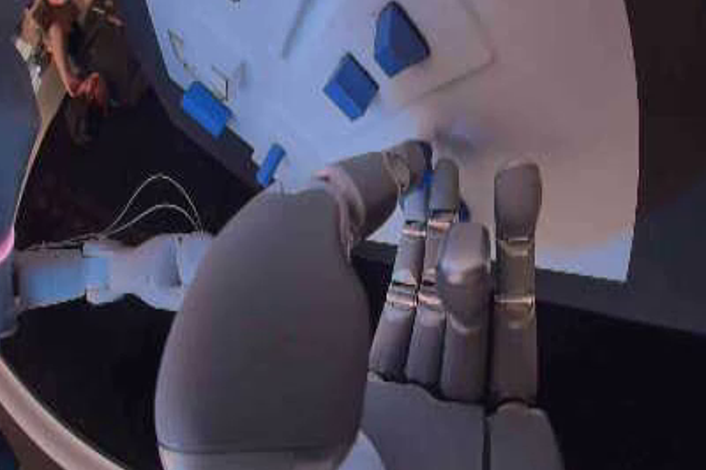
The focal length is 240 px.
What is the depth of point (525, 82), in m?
0.074
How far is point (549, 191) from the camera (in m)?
0.108
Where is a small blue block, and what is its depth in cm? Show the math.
Pixel: (352, 89)
Edges: (336, 72), (368, 104)
Size in pixels = √((368 - 336)² + (104 - 72)²) = 45 px
Actual size ≈ 2.1 cm
Distance from the camera = focal length × actual size / size in pixels = 240 × 2.1 / 45 = 11.2 cm
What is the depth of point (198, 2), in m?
0.111
